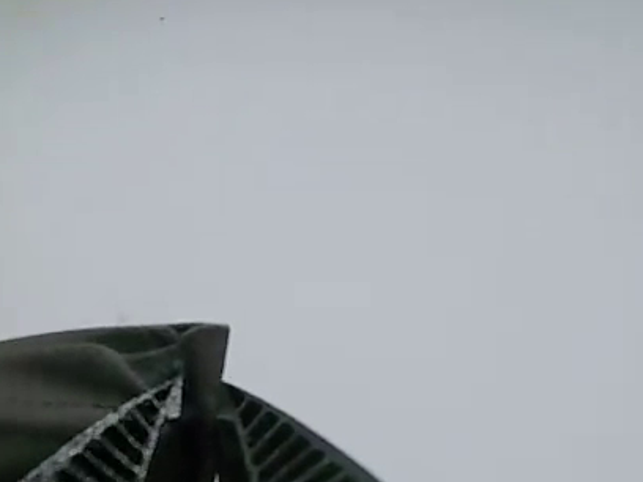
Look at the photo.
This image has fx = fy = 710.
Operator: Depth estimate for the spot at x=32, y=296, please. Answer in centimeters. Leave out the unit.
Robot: 45.4
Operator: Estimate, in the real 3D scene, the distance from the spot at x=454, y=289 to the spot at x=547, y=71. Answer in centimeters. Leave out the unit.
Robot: 16.8
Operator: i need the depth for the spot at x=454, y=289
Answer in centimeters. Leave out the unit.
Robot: 41.8
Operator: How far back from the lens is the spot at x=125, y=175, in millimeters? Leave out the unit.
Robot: 492
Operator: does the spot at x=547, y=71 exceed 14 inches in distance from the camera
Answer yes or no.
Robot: yes
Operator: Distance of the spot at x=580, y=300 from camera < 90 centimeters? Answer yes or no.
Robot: yes
